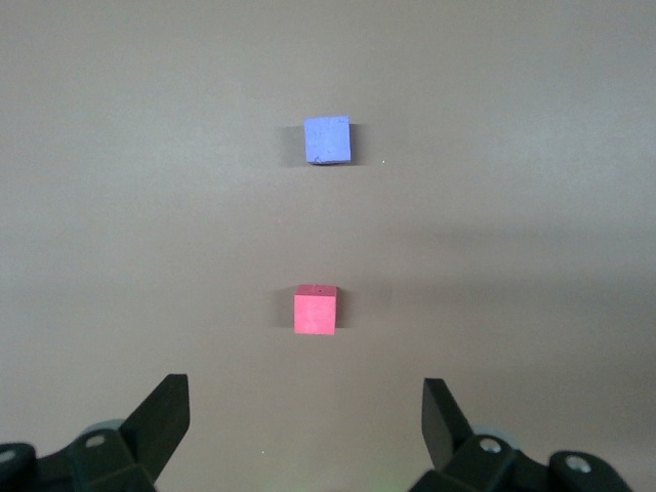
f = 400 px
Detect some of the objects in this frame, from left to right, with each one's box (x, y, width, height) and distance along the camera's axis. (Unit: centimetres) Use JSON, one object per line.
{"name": "pink cube", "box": [294, 285, 43, 50], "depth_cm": 58.5}
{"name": "blue cube", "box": [304, 116, 47, 49], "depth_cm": 54.0}

